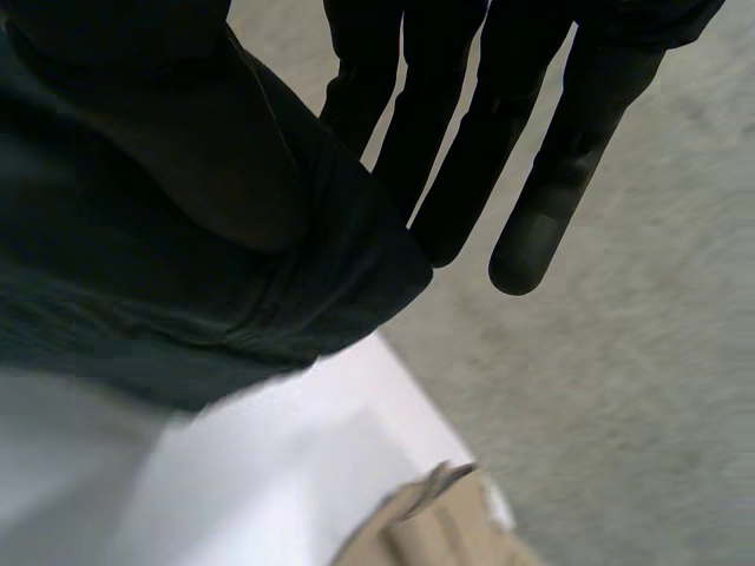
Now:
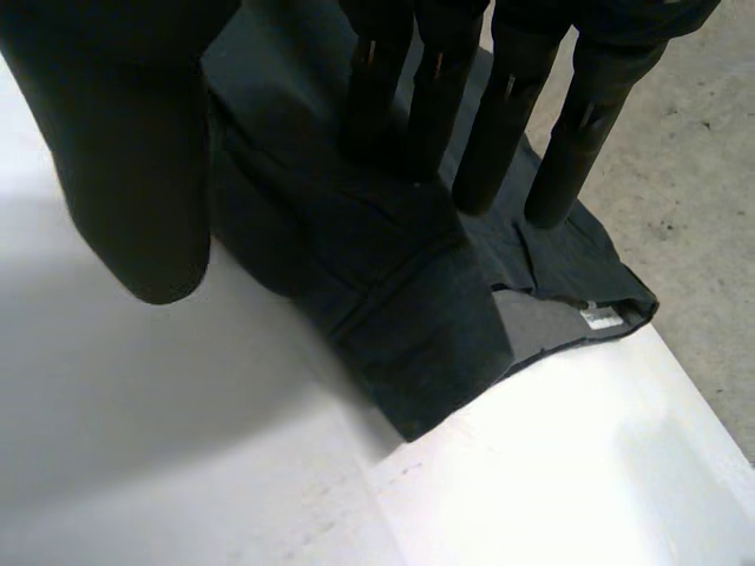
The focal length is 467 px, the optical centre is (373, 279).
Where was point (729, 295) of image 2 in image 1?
[425, 318]
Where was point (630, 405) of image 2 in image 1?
[323, 411]
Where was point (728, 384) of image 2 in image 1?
[433, 378]
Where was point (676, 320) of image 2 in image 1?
[399, 338]
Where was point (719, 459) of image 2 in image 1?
[408, 431]
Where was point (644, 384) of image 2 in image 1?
[347, 394]
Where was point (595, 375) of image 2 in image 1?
[294, 398]
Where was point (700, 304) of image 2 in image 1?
[411, 326]
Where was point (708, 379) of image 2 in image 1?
[422, 376]
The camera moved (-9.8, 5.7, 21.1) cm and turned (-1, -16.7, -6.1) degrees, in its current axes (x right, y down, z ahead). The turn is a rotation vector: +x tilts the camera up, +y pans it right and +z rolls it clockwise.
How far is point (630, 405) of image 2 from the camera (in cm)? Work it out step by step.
Match in image 1: (323, 411)
Lens distortion: small
Corrected for the turn = (323, 411) rotated by (1, 16.7, 6.1) degrees = (446, 404)
Shift in x = 446 - 630 = -184 px
Pixels from centre = 446 - 373 = 73 px
Depth = (focal length * move right - pixels from centre * move ahead) / shift = (467 * (-9.8) - 73 * 21.1) / (-184) = (-4576.6 - 1540.3) / (-184) = -6116.9 / (-184) = 33.2 cm
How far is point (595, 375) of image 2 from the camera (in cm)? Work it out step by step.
Match in image 1: (294, 398)
Lens distortion: small
Corrected for the turn = (294, 398) rotated by (1, 16.7, 6.1) degrees = (419, 386)
Shift in x = 419 - 595 = -176 px
Pixels from centre = 419 - 373 = 46 px
Depth = (focal length * move right - pixels from centre * move ahead) / shift = (467 * (-9.8) - 46 * 21.1) / (-176) = (-4576.6 - 970.6) / (-176) = -5547.2 / (-176) = 31.5 cm
